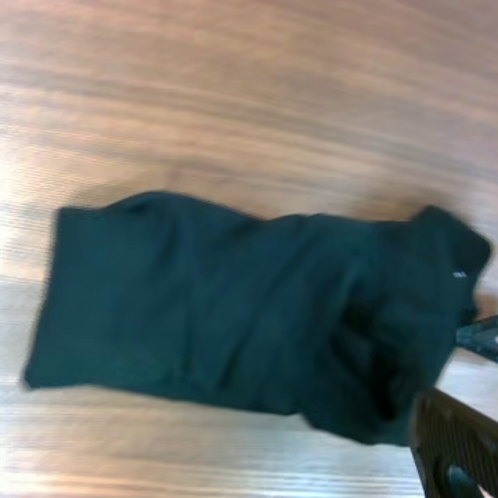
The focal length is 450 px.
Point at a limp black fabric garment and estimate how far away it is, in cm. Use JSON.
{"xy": [288, 316], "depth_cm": 34.9}
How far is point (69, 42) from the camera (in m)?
0.32
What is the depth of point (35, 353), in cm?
31.2
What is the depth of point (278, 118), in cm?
36.2
